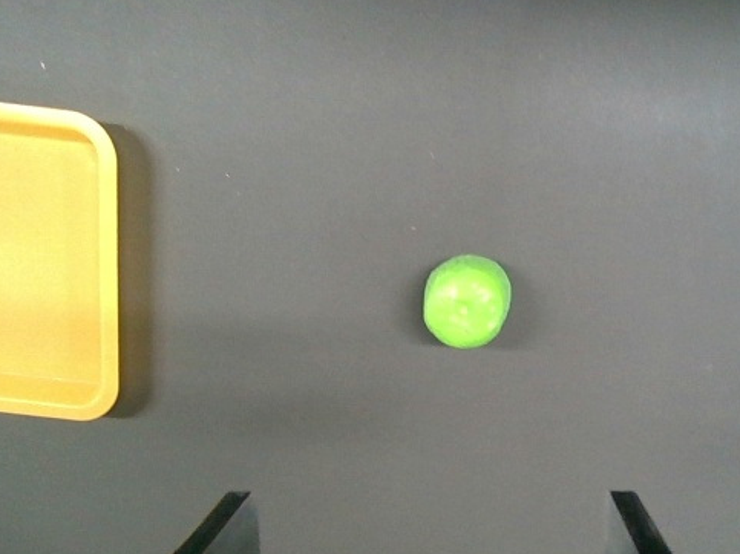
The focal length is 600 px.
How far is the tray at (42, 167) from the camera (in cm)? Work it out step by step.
Actual size ≈ 26.6 cm
Opposite edges: (41, 107), (41, 415)
Size in pixels = 415 - 107 = 308 px
Distance from the camera = focal length × actual size / size in pixels = 600 × 26.6 / 308 = 51.8 cm
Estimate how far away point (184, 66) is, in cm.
48.5
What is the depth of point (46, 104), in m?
0.493
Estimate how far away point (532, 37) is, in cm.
47.6
